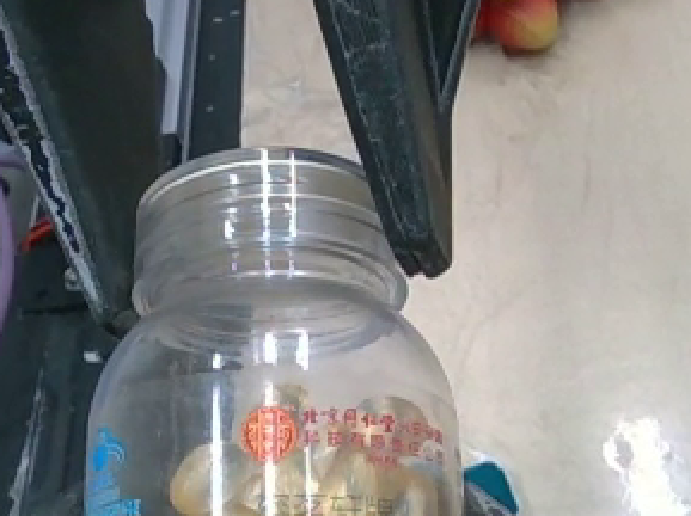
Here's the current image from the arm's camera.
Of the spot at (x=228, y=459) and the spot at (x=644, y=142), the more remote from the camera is the spot at (x=644, y=142).
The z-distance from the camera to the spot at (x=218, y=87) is sixty-one centimetres.
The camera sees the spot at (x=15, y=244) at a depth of fifty-four centimetres.
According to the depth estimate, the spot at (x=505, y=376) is forty-three centimetres from the camera.
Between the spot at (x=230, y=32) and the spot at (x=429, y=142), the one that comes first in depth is the spot at (x=429, y=142).
